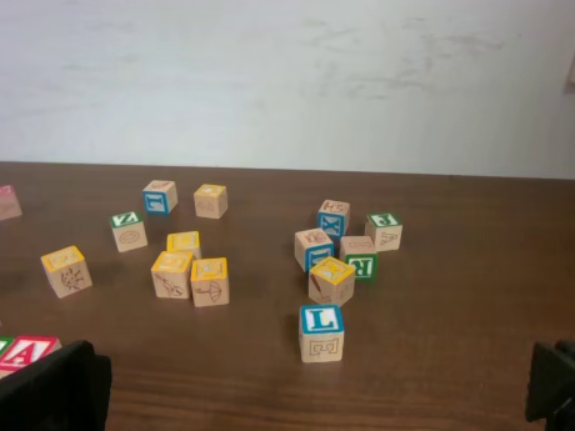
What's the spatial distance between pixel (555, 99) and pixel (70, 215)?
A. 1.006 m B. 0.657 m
B.
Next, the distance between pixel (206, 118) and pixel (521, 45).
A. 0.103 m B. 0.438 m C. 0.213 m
B.
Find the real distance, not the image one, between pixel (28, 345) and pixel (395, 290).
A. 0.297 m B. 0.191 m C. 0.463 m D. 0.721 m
A.
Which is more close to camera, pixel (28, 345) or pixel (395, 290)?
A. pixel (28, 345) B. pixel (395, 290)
A.
